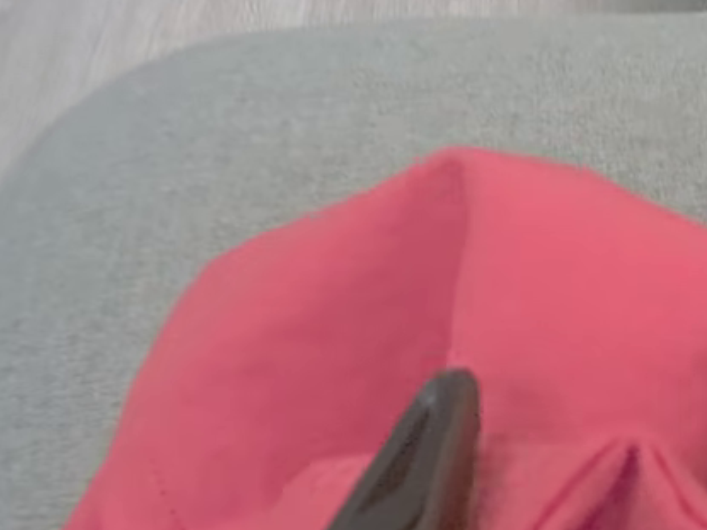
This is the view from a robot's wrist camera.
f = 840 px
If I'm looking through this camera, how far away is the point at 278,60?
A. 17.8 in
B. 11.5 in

B

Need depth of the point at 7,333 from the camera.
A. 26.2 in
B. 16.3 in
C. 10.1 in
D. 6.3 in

C

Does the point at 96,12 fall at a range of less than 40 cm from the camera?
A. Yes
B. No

B

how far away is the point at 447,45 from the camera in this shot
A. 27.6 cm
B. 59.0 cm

A

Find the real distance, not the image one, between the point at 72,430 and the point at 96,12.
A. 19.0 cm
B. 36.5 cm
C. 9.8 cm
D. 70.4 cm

D

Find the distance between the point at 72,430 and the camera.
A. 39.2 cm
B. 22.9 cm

B

